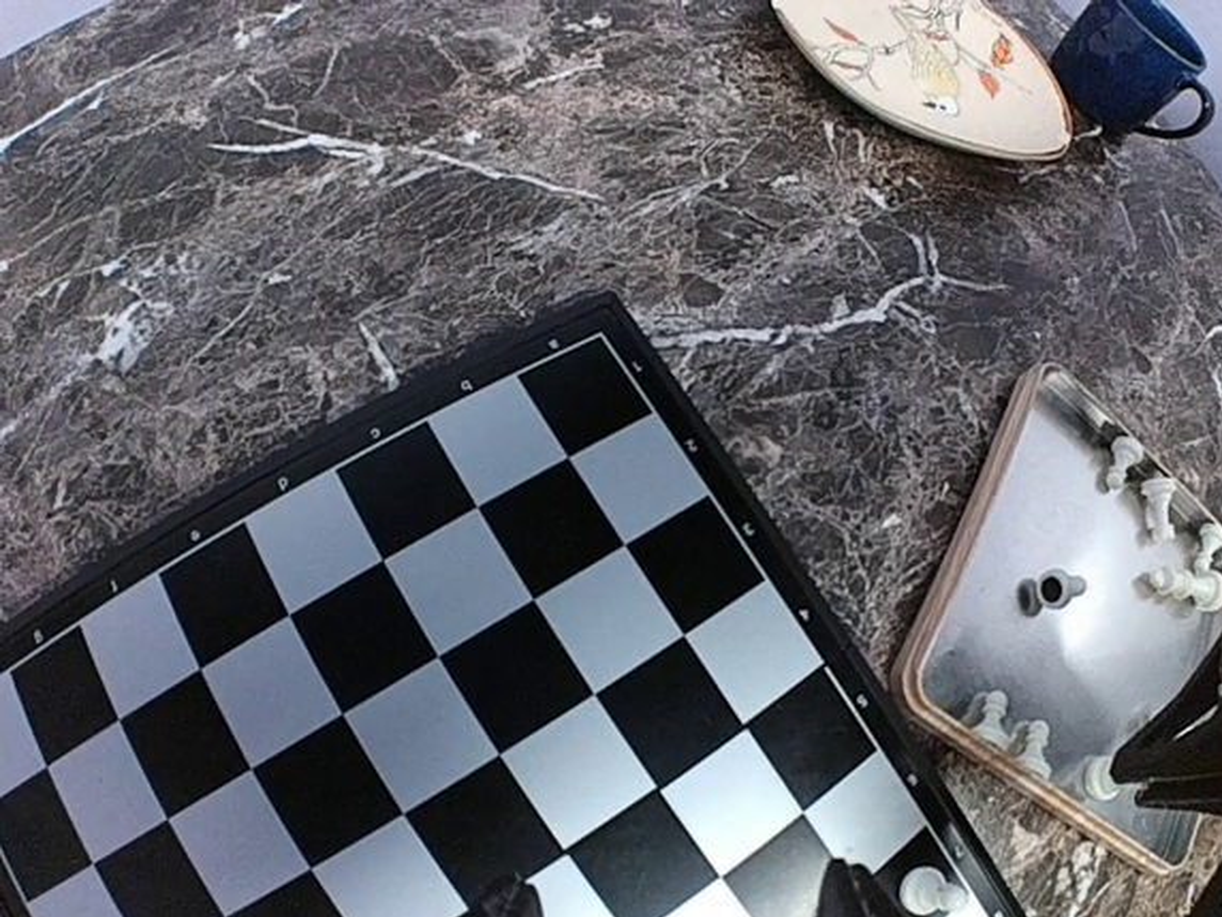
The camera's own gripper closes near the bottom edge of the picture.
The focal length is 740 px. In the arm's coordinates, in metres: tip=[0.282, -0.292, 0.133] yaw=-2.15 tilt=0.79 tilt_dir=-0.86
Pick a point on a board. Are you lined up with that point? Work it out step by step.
Board: pixel (496, 631)
Going straight down, the gripper lands at: (579, 834)
Error right in the image ≈ -0.024 m
Error up in the image ≈ 0.056 m
Image right, in the arm's axes = (cos(yaw), sin(yaw)) = (cos(-2.15), sin(-2.15)) = (-0.547, -0.837)
Image up, in the arm's axes = (-sin(yaw), cos(yaw)) = (0.837, -0.547)
Move = error right × image right + error up × image up = -0.024 × (-0.547, -0.837) + 0.056 × (0.837, -0.547) = (0.060, -0.011) m
Goal = tip + move = (0.282, -0.292) + (0.060, -0.011) = (0.342, -0.303) m
Length of the move = √(0.060² + (-0.011)²) = 0.061 m
Lined up (within 0.02 m)? 0.061 ≥ 0.02, so no
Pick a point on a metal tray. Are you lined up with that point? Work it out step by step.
Metal tray: pixel (1090, 667)
Going straight down, the gripper lands at: (579, 834)
Error right in the image ≈ 0.207 m
Error up in the image ≈ 0.045 m
Image right, in the arm's axes = (cos(yaw), sin(yaw)) = (cos(-2.15), sin(-2.15)) = (-0.547, -0.837)
Image up, in the arm's axes = (-sin(yaw), cos(yaw)) = (0.837, -0.547)
Move = error right × image right + error up × image up = 0.207 × (-0.547, -0.837) + 0.045 × (0.837, -0.547) = (-0.076, -0.198) m
Goal = tip + move = (0.282, -0.292) + (-0.076, -0.198) = (0.206, -0.490) m
Length of the move = √((-0.076)² + (-0.198)²) = 0.212 m
Lined up (within 0.02 m)? 0.212 ≥ 0.02, so no
